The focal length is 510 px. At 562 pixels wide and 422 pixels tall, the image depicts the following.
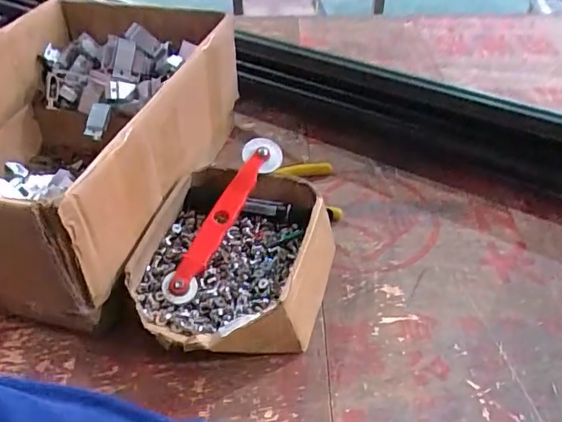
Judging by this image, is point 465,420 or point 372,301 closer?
point 465,420

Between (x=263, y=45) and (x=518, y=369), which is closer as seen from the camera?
(x=518, y=369)

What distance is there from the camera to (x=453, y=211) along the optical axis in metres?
0.583

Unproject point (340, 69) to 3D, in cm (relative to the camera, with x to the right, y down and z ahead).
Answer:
(7.9, -18.7, 67.3)

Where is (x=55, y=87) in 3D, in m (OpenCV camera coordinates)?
(-0.269, -0.147, 0.603)

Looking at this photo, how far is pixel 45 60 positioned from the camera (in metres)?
0.624

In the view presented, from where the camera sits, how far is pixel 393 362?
0.445 m

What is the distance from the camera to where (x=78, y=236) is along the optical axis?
0.386 metres

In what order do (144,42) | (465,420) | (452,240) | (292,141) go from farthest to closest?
(292,141) → (144,42) → (452,240) → (465,420)

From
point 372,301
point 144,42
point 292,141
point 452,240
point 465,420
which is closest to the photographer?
point 465,420

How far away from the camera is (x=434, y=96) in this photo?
0.624 m

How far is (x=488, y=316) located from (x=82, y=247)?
371 mm

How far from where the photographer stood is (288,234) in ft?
1.735

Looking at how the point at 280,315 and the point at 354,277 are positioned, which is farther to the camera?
the point at 354,277

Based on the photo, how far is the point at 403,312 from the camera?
19.05 inches

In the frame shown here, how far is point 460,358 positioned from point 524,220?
208 mm

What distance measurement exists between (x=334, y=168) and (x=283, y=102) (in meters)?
0.162

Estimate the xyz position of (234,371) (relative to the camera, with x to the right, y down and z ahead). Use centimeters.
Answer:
(-4.1, 14.1, 44.3)

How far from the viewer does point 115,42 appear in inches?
23.68

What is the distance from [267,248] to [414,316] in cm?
15.6

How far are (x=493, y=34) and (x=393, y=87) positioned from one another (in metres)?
0.426

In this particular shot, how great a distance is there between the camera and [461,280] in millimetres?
515

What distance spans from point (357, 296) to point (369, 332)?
0.041 meters
